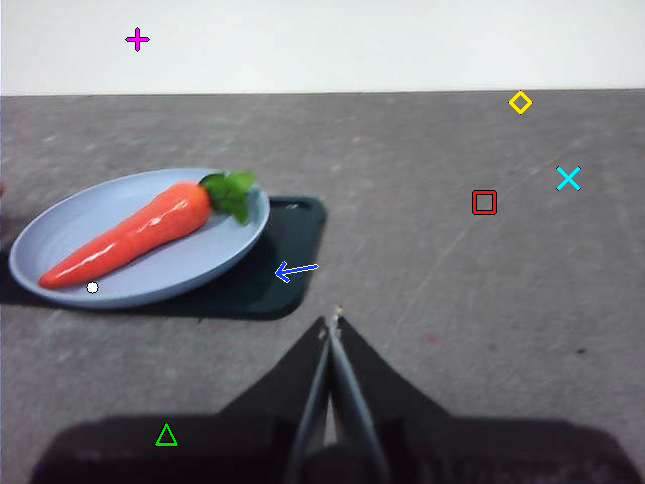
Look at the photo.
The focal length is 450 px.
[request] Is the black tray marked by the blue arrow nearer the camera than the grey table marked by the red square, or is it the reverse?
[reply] The black tray
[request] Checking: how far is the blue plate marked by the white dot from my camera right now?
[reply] 33.9 centimeters
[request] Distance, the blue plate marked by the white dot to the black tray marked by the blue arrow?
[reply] 13.7 centimeters
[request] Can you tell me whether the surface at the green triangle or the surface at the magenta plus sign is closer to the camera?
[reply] The surface at the green triangle
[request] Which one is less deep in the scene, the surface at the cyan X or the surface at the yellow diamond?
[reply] The surface at the cyan X
